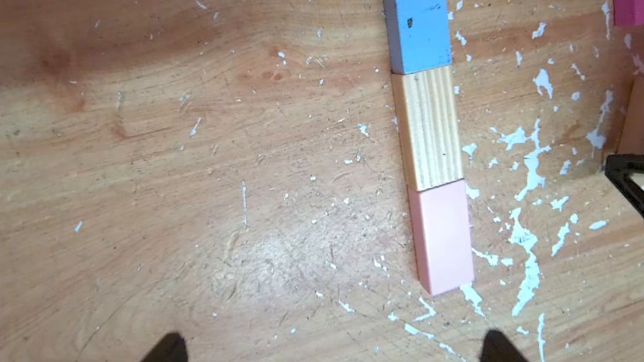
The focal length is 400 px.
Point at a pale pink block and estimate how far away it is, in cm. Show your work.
Location: (440, 208)
Opposite edges: (436, 187), (448, 290)
Span in pixels = sqrt((448 - 436)**2 + (290 - 187)**2) = 104 px
True span ~ 5.9 cm
Distance from the camera = focal length * true span / span in pixels = 400 * 5.9 / 104 = 22.7 cm
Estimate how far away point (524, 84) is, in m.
0.241
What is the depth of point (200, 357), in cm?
20.8
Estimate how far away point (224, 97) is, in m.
0.191
